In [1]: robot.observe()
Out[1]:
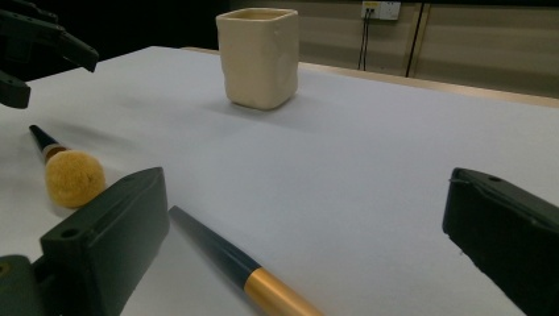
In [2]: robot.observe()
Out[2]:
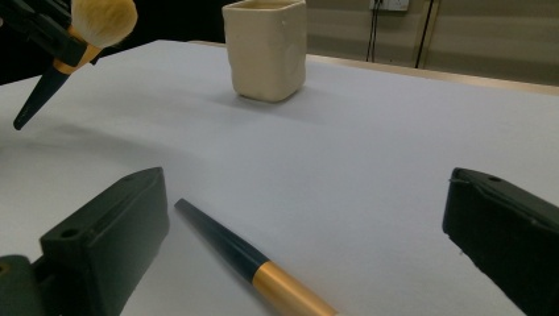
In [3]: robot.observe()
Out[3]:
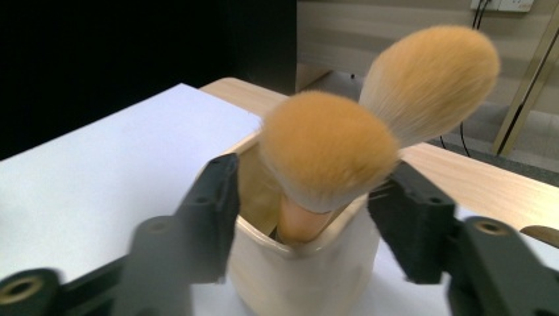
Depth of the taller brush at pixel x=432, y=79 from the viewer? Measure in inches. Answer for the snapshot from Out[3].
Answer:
3.8 inches or so.
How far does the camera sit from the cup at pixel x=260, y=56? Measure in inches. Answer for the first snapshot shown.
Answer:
12.7 inches, roughly.
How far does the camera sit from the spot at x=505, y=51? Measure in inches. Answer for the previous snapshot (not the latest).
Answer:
47.6 inches or so.
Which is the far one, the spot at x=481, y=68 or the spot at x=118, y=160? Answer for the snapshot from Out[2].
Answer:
The spot at x=481, y=68 lies farther out.
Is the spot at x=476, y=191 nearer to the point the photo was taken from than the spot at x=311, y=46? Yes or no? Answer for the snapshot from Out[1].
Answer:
yes
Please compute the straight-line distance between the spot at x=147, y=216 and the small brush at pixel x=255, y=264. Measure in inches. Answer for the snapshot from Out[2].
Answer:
Close to 3.9 inches.
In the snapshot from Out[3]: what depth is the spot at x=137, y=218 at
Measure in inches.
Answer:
Depth: 10.9 inches.
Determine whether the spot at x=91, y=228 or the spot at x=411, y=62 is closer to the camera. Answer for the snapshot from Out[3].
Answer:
The spot at x=411, y=62 sits closer.
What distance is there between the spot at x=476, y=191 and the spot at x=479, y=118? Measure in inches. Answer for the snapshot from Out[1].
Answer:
Around 12.4 inches.
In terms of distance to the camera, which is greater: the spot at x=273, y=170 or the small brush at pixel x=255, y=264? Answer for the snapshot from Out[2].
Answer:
The spot at x=273, y=170 is deeper.
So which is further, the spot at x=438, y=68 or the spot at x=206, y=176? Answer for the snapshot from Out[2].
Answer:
The spot at x=438, y=68 is further.
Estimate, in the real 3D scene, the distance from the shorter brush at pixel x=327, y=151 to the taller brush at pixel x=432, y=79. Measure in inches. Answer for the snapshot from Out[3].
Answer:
About 2.5 inches apart.
